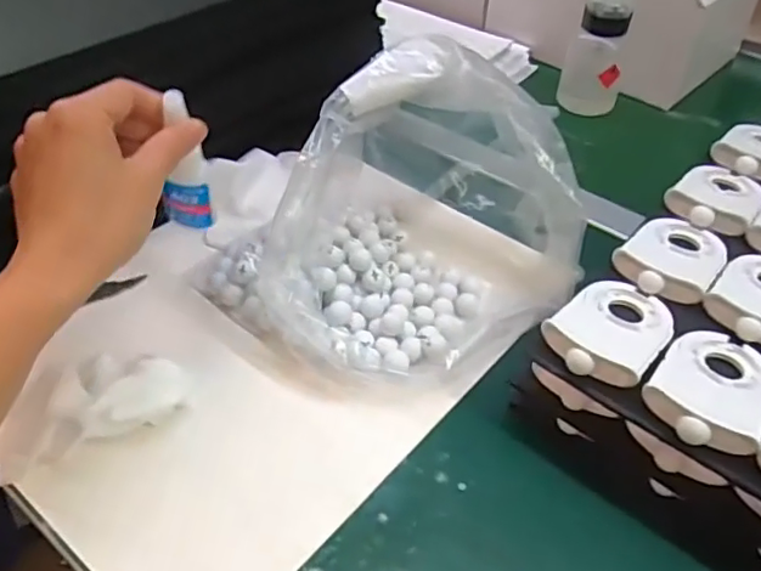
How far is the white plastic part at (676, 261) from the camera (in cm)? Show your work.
Endpoints: (620, 246), (701, 301)
Actual size ≈ 6.4 cm
Size in pixels = √((701 − 620)² + (301 − 246)²) = 98 px
Focal length ≈ 680 px
Depth = focal length × actual size / size in pixels = 680 × 6.4 / 98 = 44.4 cm
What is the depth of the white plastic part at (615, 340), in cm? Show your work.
Endpoints: (570, 371), (657, 298)
Actual size ≈ 6.7 cm
Size in pixels = √((657 − 570)² + (371 − 298)²) = 114 px
Depth = focal length × actual size / size in pixels = 680 × 6.7 / 114 = 40.0 cm
